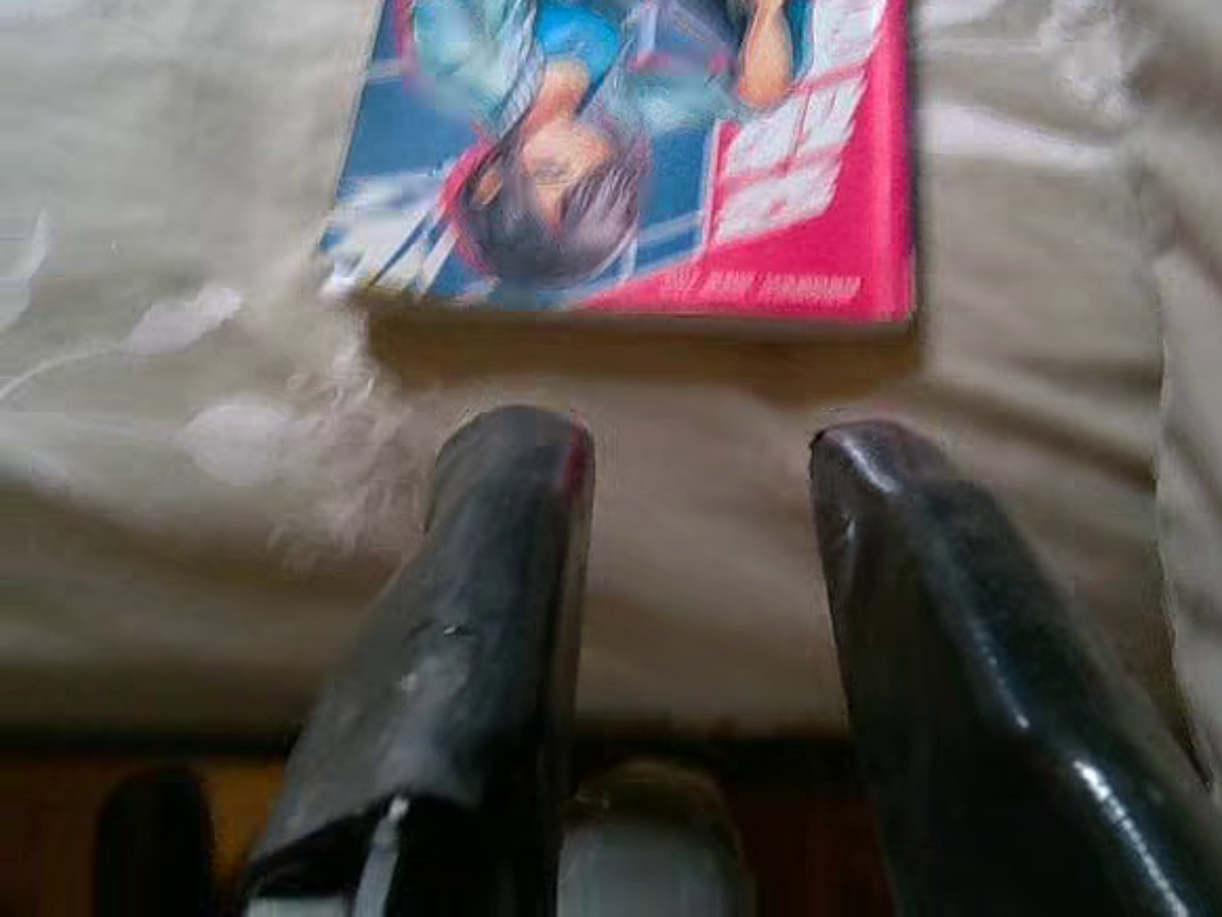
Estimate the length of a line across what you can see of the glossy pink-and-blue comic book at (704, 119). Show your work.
Real size ~ 15.0 cm
Endpoints: (354, 119), (911, 119)
Size in pixels = 911 - 354 = 557 px
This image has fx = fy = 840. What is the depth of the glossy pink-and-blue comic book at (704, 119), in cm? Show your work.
Distance from the camera = focal length * real size / size in pixels = 840 * 15.0 / 557 = 22.6 cm
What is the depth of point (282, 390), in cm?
22.7
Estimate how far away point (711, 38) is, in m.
0.241
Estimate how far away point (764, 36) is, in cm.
23.9
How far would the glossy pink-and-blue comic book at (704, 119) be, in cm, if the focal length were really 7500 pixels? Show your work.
Distance from the camera = focal length * real size / size in pixels = 7500 * 15.0 / 557 = 202.0 cm
